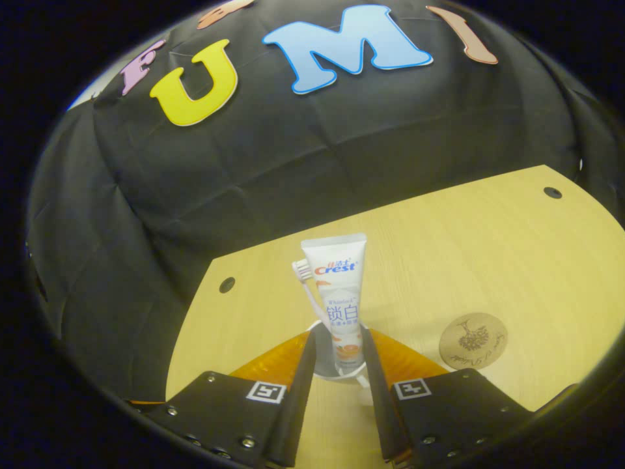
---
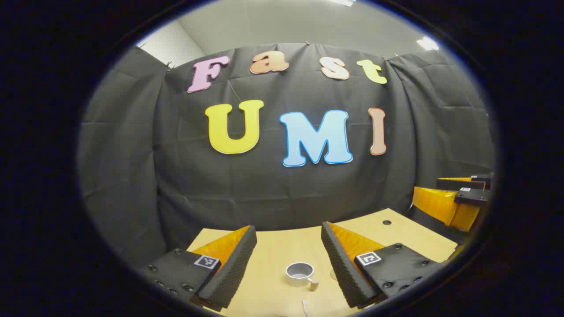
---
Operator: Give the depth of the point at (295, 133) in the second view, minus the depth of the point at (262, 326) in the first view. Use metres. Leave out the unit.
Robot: 0.413
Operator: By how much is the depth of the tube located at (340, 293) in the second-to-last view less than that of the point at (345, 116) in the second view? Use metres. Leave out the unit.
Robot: 0.597
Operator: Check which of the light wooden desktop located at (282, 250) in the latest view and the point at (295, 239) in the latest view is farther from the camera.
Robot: point at (295, 239) in the latest view
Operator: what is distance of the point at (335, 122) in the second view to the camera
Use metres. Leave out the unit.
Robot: 0.745
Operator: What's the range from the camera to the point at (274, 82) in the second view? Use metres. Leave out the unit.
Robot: 0.744
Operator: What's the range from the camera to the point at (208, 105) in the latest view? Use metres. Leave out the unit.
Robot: 0.752
